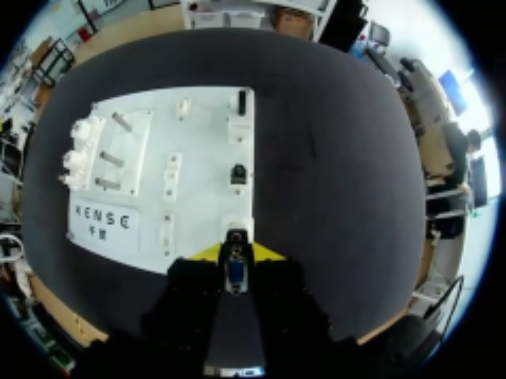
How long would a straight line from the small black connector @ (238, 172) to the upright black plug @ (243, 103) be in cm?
7.3
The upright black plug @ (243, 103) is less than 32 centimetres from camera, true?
Yes.
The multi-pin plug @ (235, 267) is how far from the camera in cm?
8.9
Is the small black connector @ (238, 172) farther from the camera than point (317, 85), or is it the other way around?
point (317, 85)
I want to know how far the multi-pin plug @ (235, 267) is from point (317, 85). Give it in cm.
29.8
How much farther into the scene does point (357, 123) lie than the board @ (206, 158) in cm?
3.9
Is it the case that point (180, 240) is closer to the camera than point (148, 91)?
Yes.
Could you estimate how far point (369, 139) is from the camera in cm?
22.7
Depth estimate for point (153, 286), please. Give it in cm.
16.4
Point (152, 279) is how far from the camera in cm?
16.5
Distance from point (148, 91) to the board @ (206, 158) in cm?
16.0
